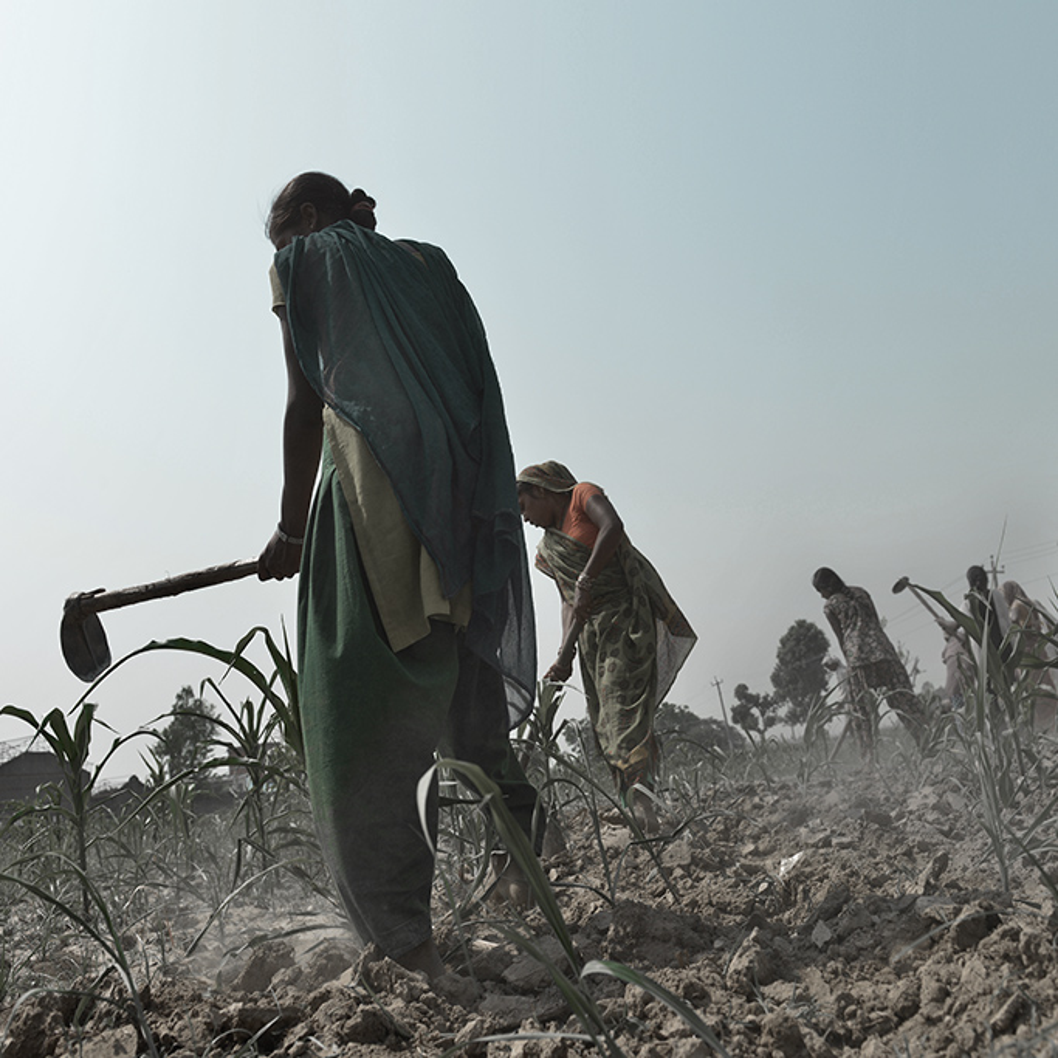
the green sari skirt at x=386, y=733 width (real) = 36 centimeters
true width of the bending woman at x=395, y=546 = 50 centimeters
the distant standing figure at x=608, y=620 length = 123 centimeters
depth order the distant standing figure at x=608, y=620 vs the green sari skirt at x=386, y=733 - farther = the distant standing figure
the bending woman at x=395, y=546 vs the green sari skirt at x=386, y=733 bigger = the bending woman
